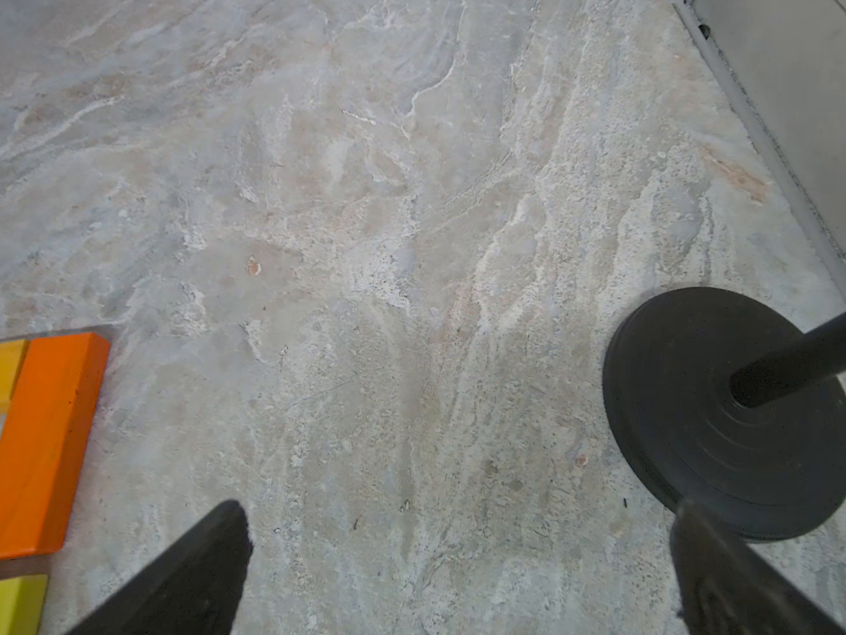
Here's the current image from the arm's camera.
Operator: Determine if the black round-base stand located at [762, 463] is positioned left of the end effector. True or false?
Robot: False.
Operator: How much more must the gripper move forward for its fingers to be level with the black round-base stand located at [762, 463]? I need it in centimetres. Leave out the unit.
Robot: 7.8
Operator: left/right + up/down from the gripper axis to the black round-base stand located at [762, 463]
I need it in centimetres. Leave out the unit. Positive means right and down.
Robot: (14.1, 7.2)
